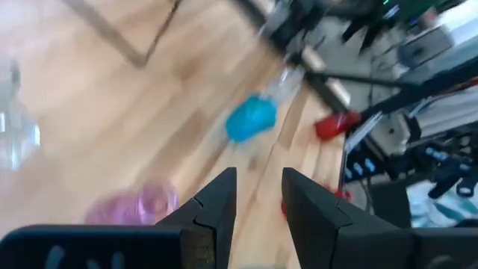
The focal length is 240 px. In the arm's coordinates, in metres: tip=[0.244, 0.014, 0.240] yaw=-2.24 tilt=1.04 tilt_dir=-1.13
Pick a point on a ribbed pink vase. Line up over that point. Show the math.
Ribbed pink vase: pixel (146, 202)
Where the gripper would land: (119, 240)
Gap right in the picture ≈ -0.016 m, ignoring height (the point only appears right of the landing spot because of the viewpoint)
Gap up in the picture ≈ 0.013 m
Picture right, in the arm's axes = (cos(yaw), sin(yaw)) = (cos(-2.24), sin(-2.24)) = (-0.620, -0.784)
Picture up, in the arm's axes = (-sin(yaw), cos(yaw)) = (0.784, -0.620)
Move = gap right * picture right + gap up * picture up = -0.016 * (-0.620, -0.784) + 0.013 * (0.784, -0.620) = (0.020, 0.004) m
Target = tip + move = (0.244, 0.014) + (0.020, 0.004) = (0.264, 0.018) m
Distance to move = sqrt(0.020^2 + 0.004^2) = 0.02040 m
Lined up already (within 0.02 m)? 0.02040 >= 0.02, so no
